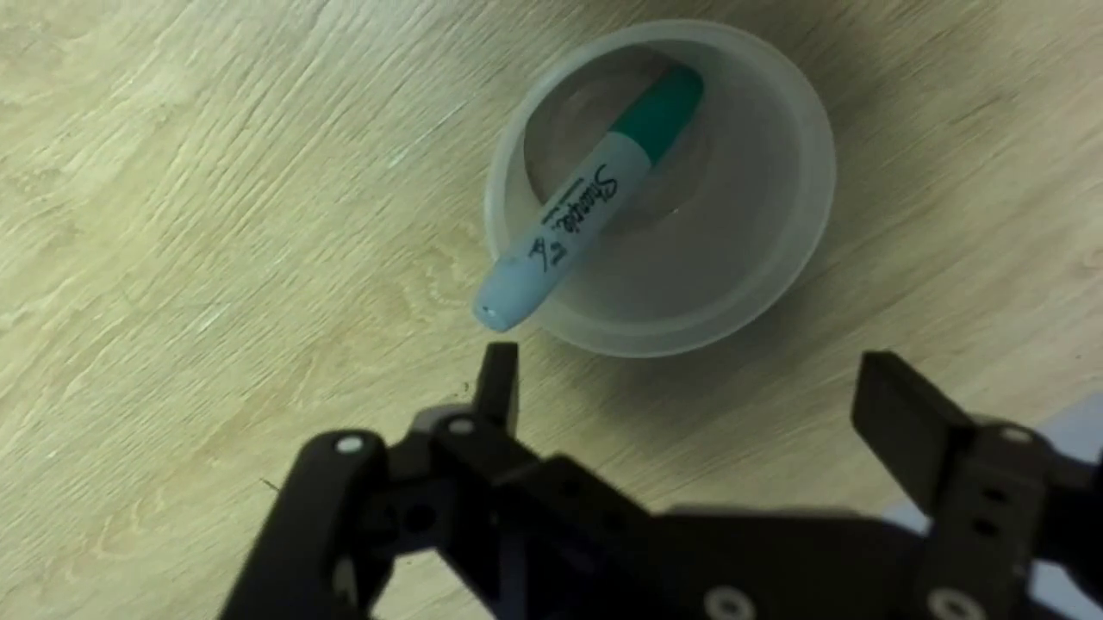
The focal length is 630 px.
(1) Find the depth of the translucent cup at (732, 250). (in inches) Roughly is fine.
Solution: 11 inches.
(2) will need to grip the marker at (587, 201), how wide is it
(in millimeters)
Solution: 22 millimeters.
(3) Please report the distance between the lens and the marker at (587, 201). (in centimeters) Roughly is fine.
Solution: 23 centimeters.
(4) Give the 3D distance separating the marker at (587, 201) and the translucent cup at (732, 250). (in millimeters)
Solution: 88 millimeters.
